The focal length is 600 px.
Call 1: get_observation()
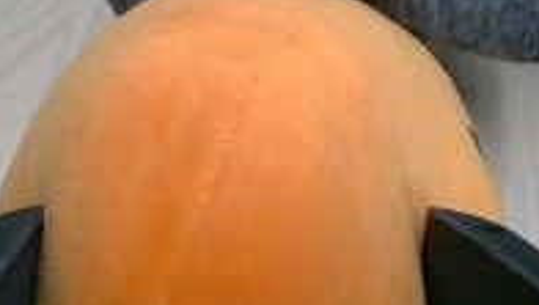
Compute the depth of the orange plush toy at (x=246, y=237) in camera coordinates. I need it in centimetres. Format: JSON {"estimate_cm": 7.9}
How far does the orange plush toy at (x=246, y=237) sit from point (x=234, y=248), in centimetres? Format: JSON {"estimate_cm": 0.2}
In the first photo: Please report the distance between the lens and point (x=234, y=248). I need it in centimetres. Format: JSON {"estimate_cm": 7.8}
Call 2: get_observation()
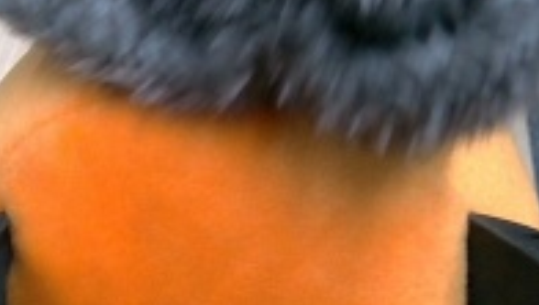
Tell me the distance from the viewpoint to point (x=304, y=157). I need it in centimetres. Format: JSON {"estimate_cm": 8.0}
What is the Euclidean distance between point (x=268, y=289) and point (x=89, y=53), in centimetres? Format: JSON {"estimate_cm": 4.3}
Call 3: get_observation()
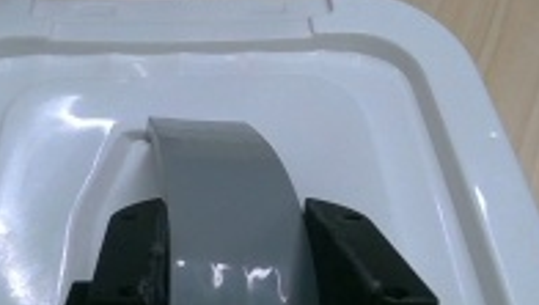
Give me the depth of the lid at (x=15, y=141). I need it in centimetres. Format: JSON {"estimate_cm": 14.6}
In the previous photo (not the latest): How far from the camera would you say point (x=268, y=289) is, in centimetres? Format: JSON {"estimate_cm": 8.0}
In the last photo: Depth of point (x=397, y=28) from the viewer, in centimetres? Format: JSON {"estimate_cm": 18.3}
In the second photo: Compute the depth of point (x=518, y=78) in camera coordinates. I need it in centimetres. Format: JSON {"estimate_cm": 8.3}
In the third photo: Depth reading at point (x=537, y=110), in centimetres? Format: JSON {"estimate_cm": 23.2}
